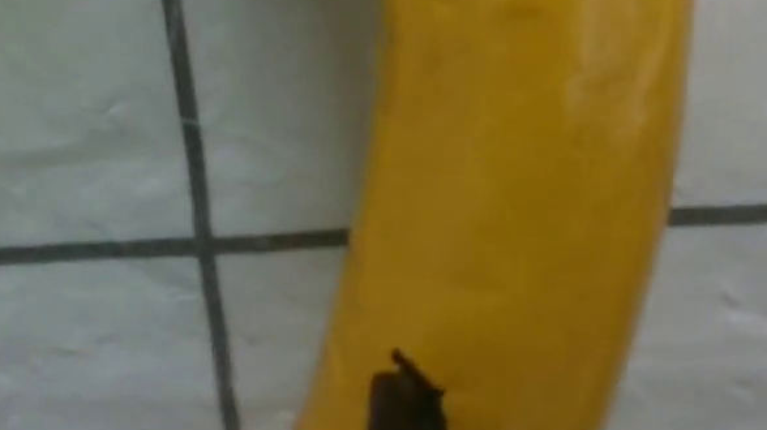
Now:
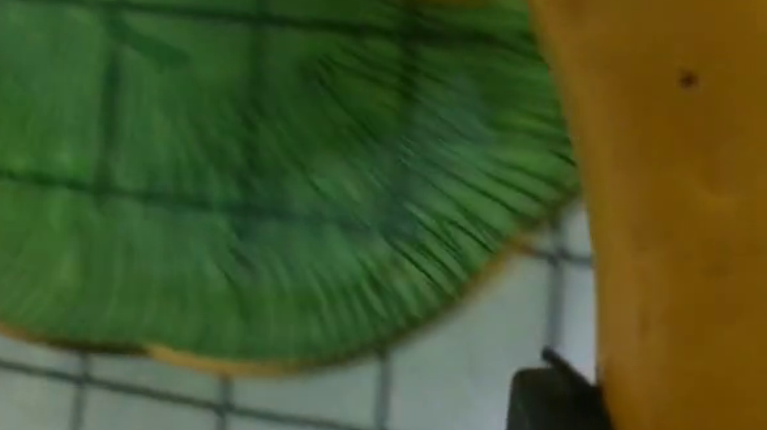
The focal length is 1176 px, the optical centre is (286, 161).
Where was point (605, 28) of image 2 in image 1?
moved
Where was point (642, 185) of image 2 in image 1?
moved
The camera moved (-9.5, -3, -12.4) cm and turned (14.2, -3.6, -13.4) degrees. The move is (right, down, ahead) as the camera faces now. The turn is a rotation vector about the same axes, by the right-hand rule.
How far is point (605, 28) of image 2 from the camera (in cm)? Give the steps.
Match in image 1: it moved, so can't triangulate
Estimated depth ~ 8.4 cm
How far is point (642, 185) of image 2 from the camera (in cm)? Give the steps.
Match in image 1: it moved, so can't triangulate
Estimated depth ~ 8.6 cm
